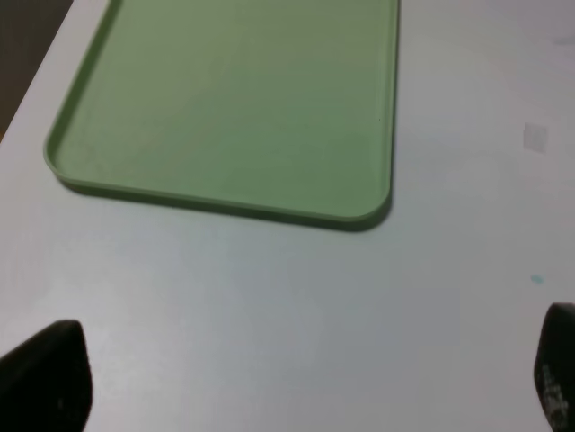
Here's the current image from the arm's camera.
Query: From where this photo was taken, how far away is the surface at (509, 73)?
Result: 50.3cm
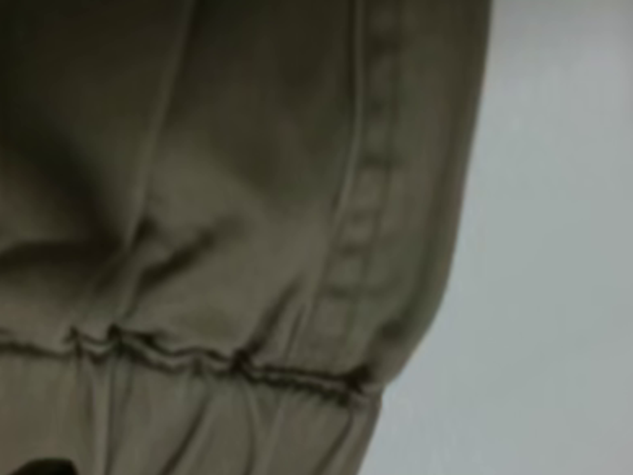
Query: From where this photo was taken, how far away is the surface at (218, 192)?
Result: 15.6cm
